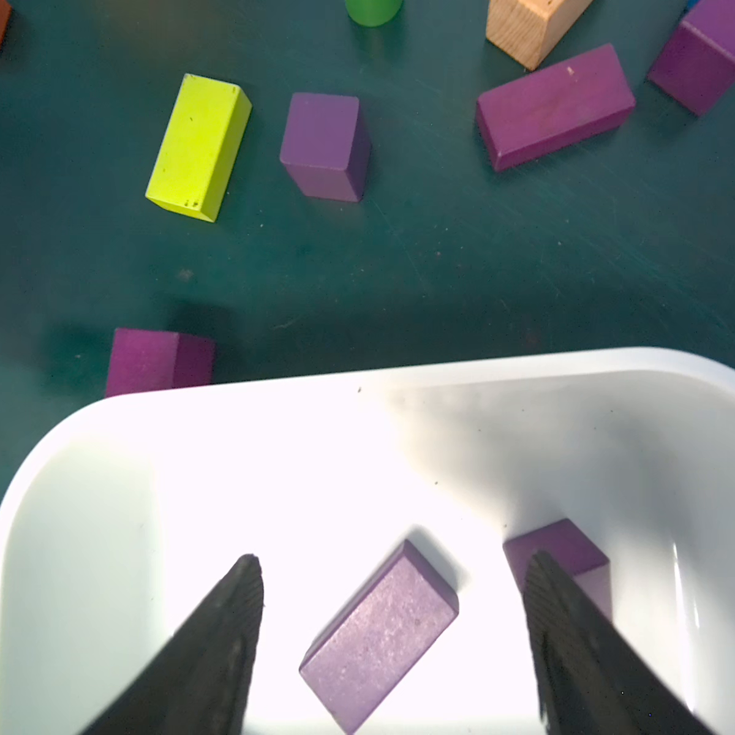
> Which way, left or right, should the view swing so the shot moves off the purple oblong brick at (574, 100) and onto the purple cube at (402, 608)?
Left
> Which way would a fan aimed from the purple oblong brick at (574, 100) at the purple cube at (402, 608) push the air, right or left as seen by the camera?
Left
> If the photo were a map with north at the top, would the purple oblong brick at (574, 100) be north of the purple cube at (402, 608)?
Yes
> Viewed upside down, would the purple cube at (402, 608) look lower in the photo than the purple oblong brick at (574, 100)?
No
